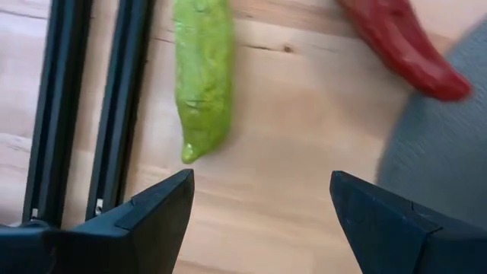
> Is the red chili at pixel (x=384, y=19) left or right of the gripper, and by how much? Give it in centimeters. Round it.
Right: 8 centimeters
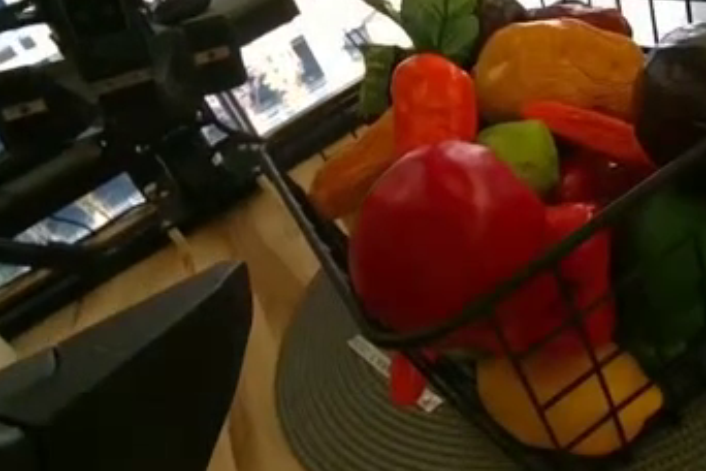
> Is the orange toy carrot at pixel (x=597, y=131) left or right of the gripper, and by how much? Give it in centimeters. Round it.
Right: 6 centimeters
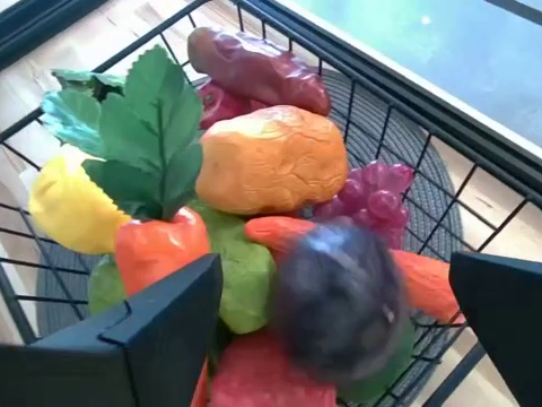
> Is the carrot at pixel (x=272, y=231) left or right of the gripper, and by how much? Give it in centimeters. Round it.
Left: 3 centimeters
